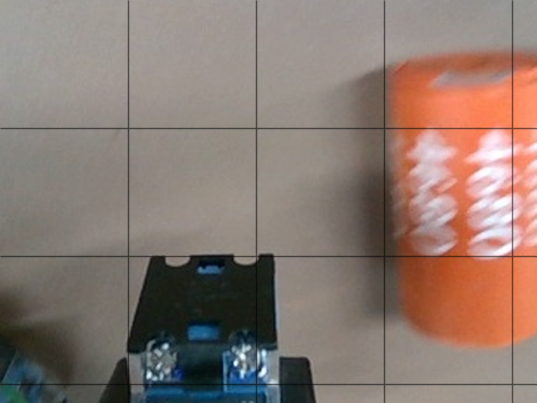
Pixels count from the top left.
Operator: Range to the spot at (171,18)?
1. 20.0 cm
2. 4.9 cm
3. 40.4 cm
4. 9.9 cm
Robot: 1
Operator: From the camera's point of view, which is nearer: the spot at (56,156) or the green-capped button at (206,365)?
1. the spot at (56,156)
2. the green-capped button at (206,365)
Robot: 2
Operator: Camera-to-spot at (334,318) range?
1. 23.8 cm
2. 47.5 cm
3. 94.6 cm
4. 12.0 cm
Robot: 1
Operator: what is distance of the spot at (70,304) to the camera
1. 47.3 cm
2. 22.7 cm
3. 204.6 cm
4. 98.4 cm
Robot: 2
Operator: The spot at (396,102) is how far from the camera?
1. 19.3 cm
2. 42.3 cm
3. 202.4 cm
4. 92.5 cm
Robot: 1
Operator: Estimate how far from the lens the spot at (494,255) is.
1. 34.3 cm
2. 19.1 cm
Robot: 2
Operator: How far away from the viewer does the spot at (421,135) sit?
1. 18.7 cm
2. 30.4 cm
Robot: 1
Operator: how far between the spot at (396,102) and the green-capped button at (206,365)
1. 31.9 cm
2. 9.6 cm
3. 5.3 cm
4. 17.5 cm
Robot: 2
